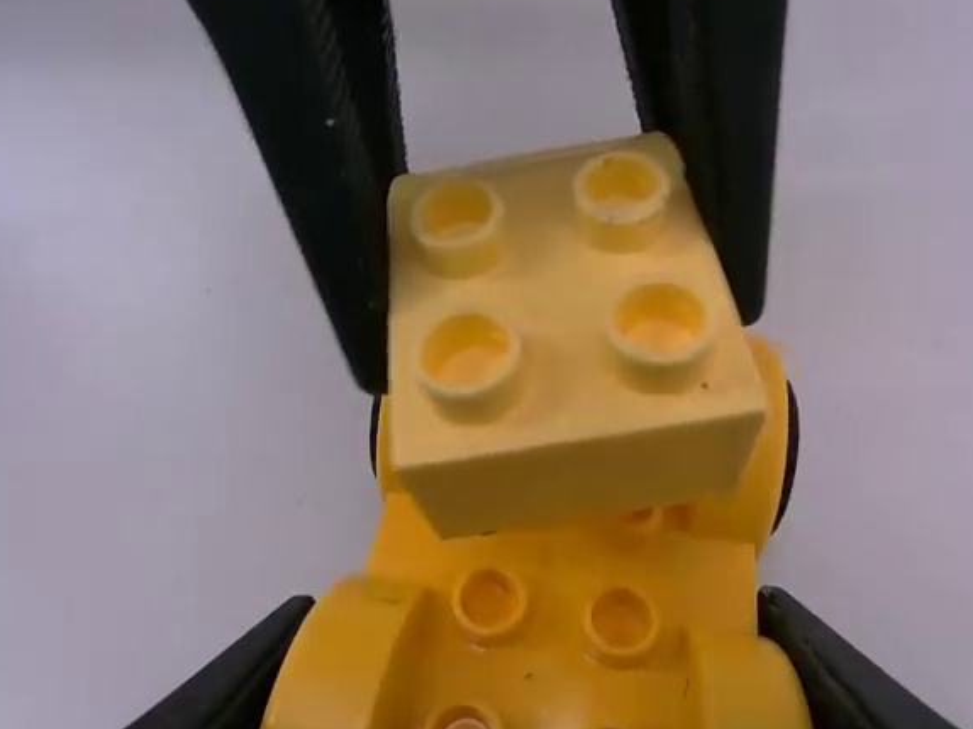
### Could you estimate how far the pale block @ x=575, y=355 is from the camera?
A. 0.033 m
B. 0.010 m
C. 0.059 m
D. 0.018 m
C.

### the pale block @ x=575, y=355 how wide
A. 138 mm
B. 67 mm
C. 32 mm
C.

